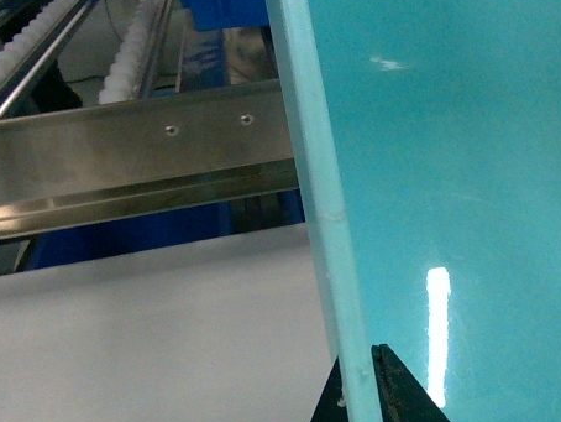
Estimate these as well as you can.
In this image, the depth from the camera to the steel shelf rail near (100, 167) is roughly 42 cm.
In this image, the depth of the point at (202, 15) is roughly 51 cm.
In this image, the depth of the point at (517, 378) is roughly 16 cm.
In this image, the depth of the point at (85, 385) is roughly 43 cm.
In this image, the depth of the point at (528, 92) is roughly 19 cm.
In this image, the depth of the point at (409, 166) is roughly 18 cm.
